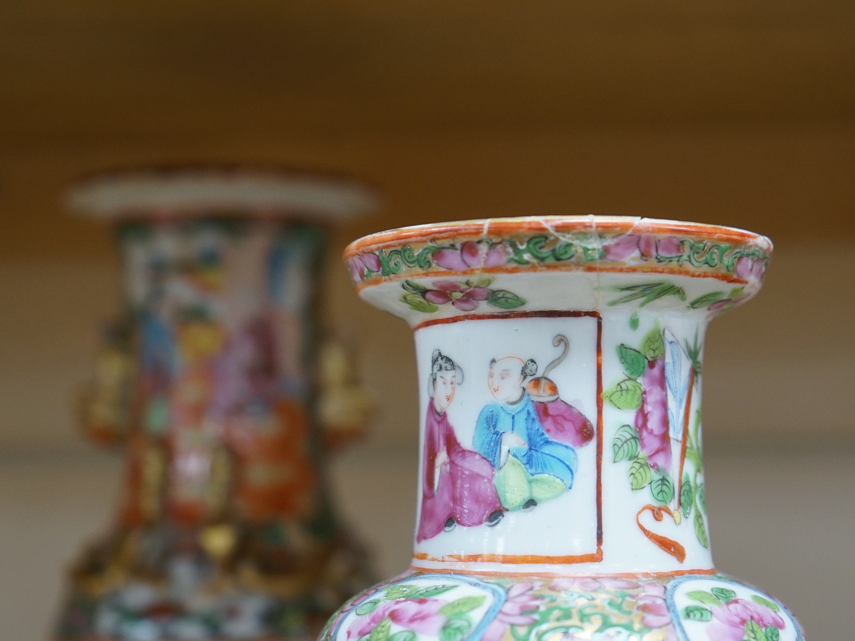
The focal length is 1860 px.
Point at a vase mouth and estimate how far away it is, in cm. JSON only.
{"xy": [558, 248], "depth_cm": 34.5}
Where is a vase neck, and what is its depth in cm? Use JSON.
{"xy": [222, 370], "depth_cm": 47.8}
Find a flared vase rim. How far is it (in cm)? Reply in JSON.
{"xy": [554, 229], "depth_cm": 34.4}
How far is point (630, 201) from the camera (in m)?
0.558
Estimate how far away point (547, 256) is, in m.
0.346
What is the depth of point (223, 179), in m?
0.474
